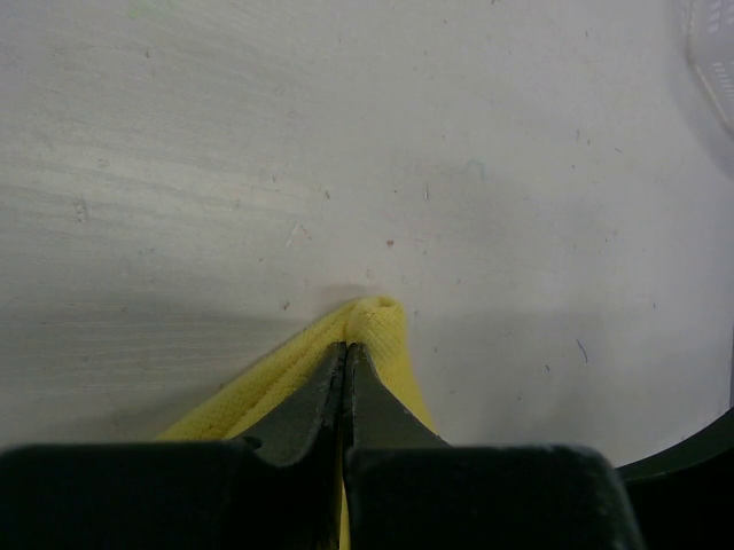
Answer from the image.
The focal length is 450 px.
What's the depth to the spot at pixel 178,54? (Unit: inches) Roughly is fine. It's about 5 in away.
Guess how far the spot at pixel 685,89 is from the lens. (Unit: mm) About 407 mm from the camera.
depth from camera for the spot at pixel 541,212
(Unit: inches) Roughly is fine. The spot at pixel 541,212 sits about 10 in away.
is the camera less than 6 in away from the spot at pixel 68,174 Yes.
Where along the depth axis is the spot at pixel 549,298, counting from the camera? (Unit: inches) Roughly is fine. 10 in.
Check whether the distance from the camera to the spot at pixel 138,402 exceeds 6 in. No.
